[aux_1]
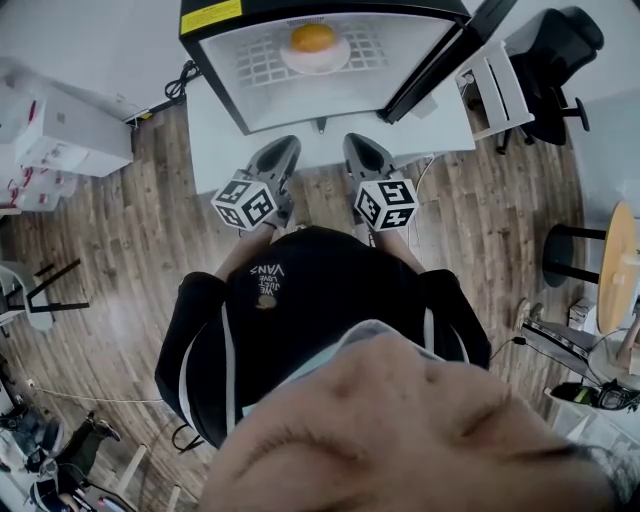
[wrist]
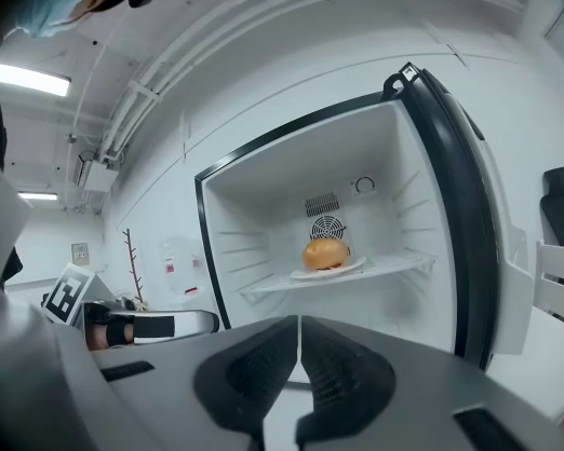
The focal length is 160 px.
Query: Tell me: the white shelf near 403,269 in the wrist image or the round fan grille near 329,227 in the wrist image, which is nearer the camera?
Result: white shelf
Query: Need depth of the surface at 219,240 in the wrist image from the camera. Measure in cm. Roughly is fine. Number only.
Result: 32
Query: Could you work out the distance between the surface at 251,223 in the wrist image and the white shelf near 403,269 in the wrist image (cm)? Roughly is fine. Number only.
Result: 35
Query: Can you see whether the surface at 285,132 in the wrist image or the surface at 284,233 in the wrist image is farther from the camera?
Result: surface at 284,233 in the wrist image
